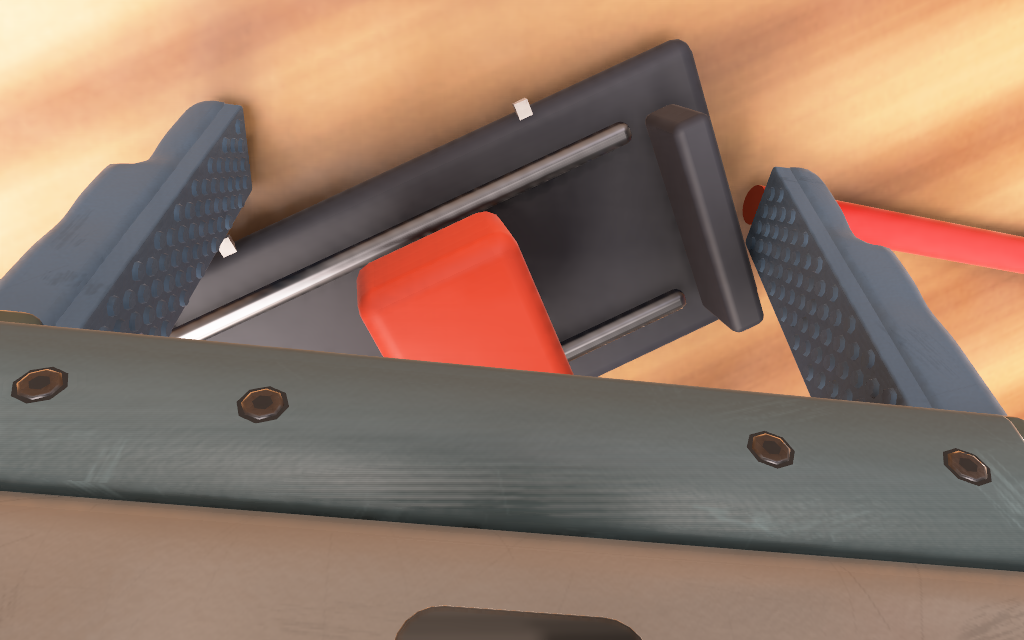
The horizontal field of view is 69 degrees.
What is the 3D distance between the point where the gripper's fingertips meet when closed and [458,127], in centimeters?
1.9

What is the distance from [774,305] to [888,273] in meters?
0.026

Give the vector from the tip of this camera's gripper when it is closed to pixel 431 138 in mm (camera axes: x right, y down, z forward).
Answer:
(-18, -10, 7)

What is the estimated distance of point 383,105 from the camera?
0.163 m

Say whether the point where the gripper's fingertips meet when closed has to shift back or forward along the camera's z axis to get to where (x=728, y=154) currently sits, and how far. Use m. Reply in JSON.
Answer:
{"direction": "forward", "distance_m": 0.024}

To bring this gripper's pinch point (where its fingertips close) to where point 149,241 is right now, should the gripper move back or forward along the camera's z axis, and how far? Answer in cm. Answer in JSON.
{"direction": "back", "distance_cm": 4.8}

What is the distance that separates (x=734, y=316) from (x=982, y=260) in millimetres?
90

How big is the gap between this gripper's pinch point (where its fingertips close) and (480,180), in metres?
0.006

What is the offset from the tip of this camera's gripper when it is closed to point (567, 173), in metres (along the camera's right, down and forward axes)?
(0.013, -0.002, 0.005)

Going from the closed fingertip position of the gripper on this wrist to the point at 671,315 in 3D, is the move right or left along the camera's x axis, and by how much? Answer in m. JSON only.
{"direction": "right", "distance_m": 0.041}

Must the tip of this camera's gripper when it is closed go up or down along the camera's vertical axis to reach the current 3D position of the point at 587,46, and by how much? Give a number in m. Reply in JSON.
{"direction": "up", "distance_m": 0.031}

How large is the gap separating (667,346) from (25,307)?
151 millimetres

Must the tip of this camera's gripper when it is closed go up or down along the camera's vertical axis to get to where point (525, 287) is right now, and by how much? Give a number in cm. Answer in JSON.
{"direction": "down", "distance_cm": 2.5}

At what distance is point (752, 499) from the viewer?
0.069 metres

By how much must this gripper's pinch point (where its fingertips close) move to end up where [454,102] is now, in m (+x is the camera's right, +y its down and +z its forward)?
(-0.012, -0.018, 0.005)

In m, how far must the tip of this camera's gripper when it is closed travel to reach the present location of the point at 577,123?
0.019

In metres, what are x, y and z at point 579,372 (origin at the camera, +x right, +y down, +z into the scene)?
(0.017, 0.013, 0.186)

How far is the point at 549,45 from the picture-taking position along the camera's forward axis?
0.166 meters

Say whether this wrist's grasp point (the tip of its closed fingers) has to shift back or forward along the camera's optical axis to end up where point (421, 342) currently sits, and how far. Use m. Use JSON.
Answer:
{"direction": "back", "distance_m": 0.024}

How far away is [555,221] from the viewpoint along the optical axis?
0.169 meters
